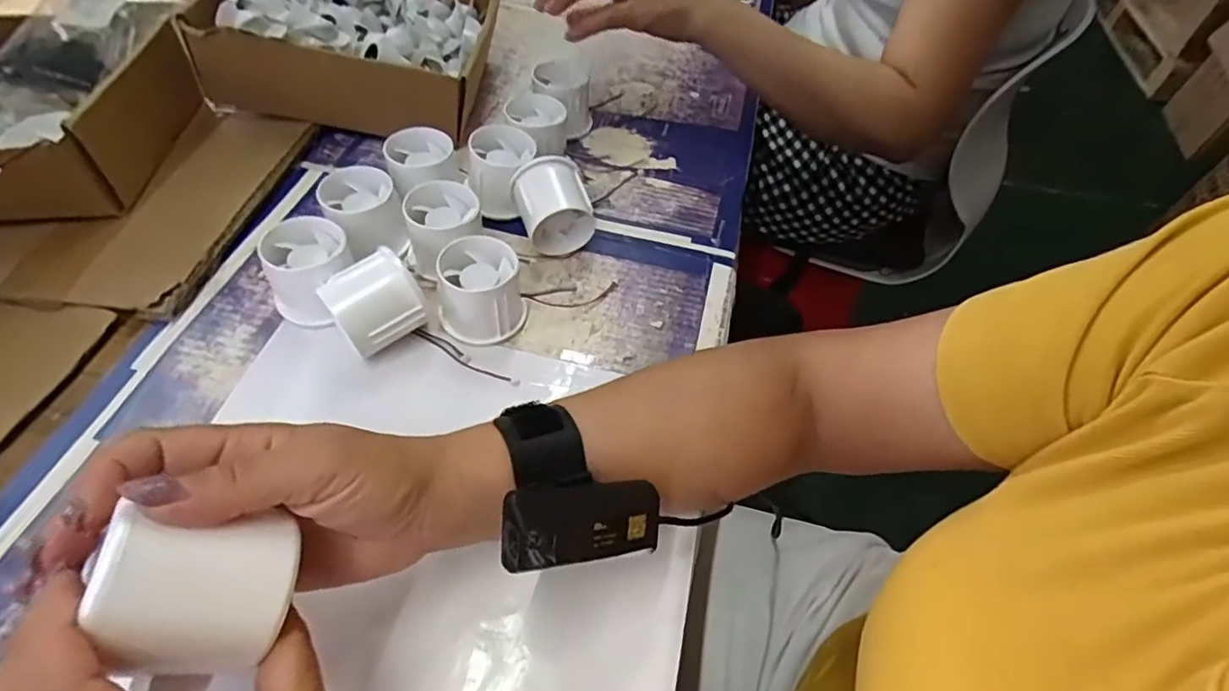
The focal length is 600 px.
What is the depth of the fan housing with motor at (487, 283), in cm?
40.4
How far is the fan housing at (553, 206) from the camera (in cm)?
45.4
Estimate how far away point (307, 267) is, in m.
0.382
